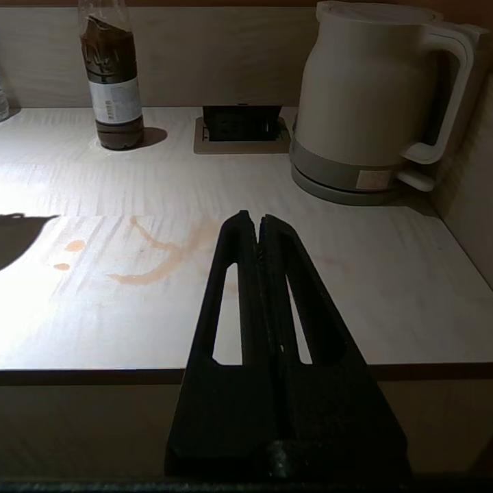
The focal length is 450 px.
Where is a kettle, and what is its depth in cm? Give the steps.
Location: (368, 87)
Edge pixels: (301, 89), (466, 123)
Size in the image = sqrt((466 - 301)^2 + (123 - 89)^2) = 168 px
Physical size: about 16.9 cm
Distance = focal length * physical size / size in the image = 450 * 16.9 / 168 = 45.3 cm
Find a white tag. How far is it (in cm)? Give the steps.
Location: (116, 96)
Edge pixels: (92, 104), (139, 98)
Size in the image = sqrt((139 - 92)^2 + (104 - 98)^2) = 47 px
Physical size: about 6.0 cm
Distance = focal length * physical size / size in the image = 450 * 6.0 / 47 = 57.4 cm
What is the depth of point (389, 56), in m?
0.408
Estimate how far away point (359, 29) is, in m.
0.404
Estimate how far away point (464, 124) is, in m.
0.415
